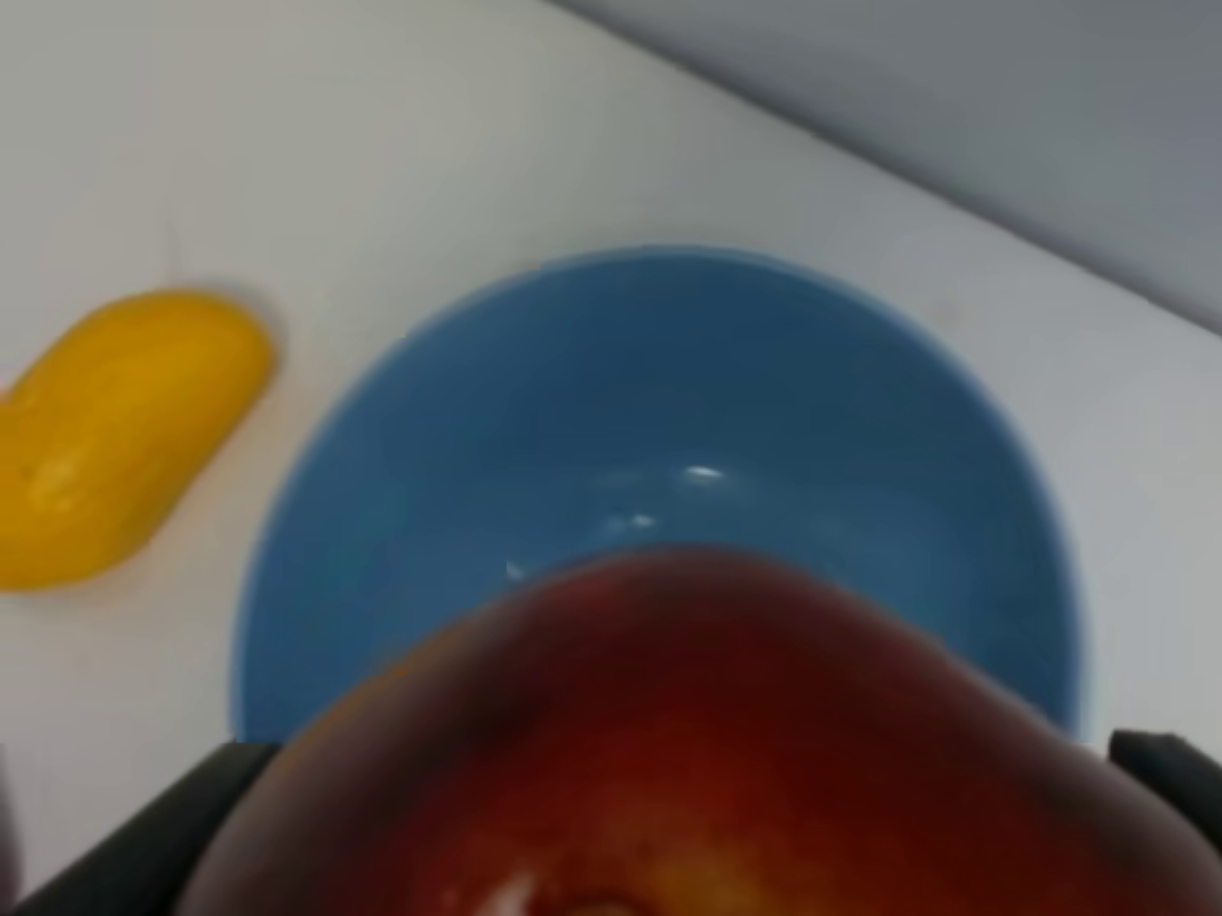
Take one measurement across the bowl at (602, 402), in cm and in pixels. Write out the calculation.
Actual span: about 19.6 cm
Edge pixels: (280, 496), (1040, 486)
Span in the image = sqrt((1040 - 280)^2 + (496 - 486)^2) = 760 px
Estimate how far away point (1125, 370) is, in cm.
38.3
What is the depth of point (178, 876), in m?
0.091
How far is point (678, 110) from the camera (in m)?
0.442
